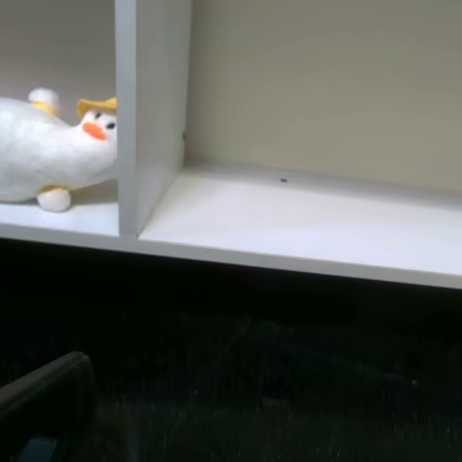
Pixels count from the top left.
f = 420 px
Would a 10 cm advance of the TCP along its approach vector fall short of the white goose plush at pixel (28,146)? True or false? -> True.
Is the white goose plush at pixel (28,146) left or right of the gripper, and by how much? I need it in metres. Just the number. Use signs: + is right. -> -0.21
